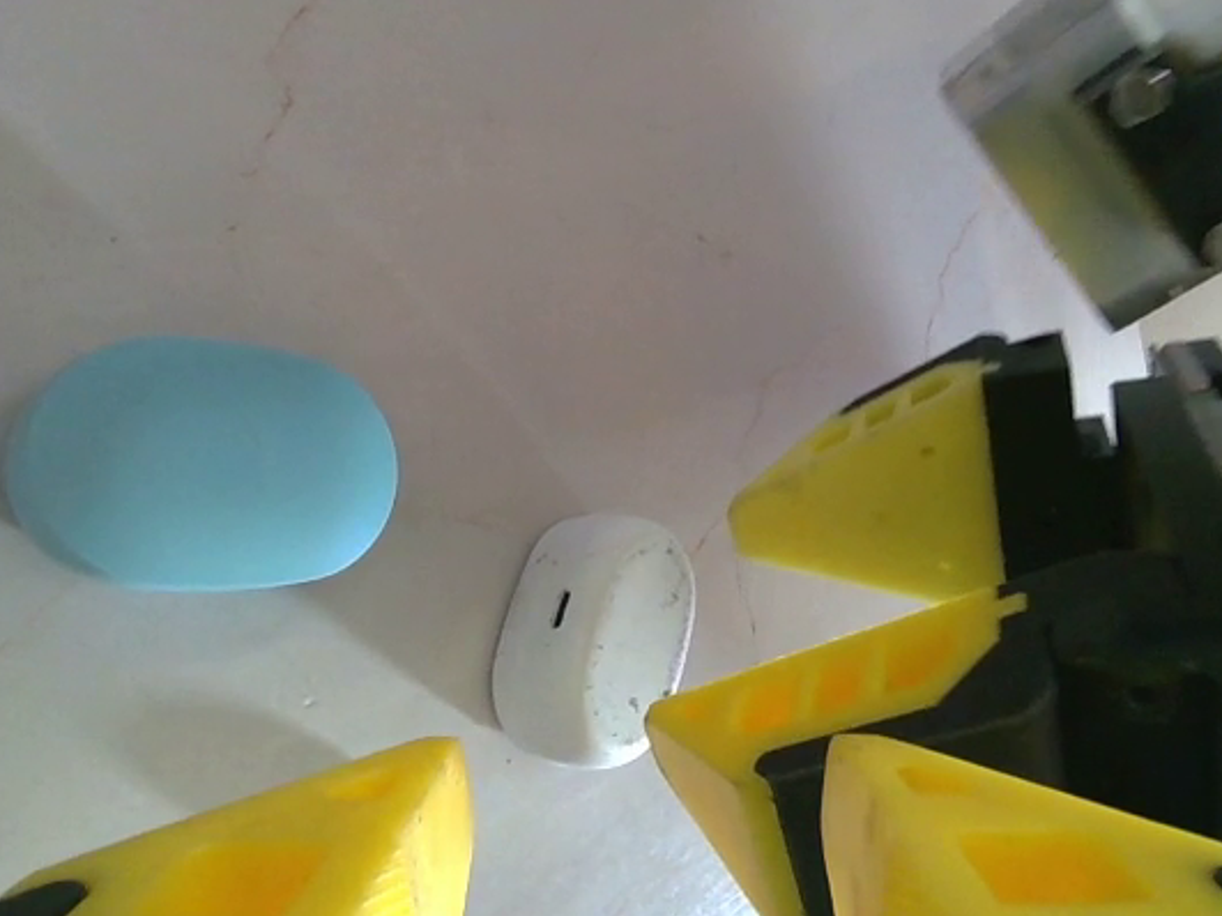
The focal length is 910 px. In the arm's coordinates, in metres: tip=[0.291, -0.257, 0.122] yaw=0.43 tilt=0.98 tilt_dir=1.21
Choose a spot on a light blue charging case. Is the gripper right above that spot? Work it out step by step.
Light blue charging case: pixel (178, 463)
Where the gripper would land: (234, 709)
Gap right in the picture ≈ -0.022 m
Gap up in the picture ≈ 0.040 m
Picture right, in the arm's axes = (cos(yaw), sin(yaw)) = (cos(0.43), sin(0.43)) = (0.909, 0.417)
Picture up, in the arm's axes = (-sin(yaw), cos(yaw)) = (-0.417, 0.909)
Move = gap right × picture right + gap up × picture up = -0.022 × (0.909, 0.417) + 0.040 × (-0.417, 0.909) = (-0.037, 0.027) m
Goal = tip + move = (0.291, -0.257) + (-0.037, 0.027) = (0.254, -0.230) m
Distance to move = √((-0.037)² + 0.027²) = 0.046 m
Lined up (within 0.02 m)? 0.046 ≥ 0.02, so no
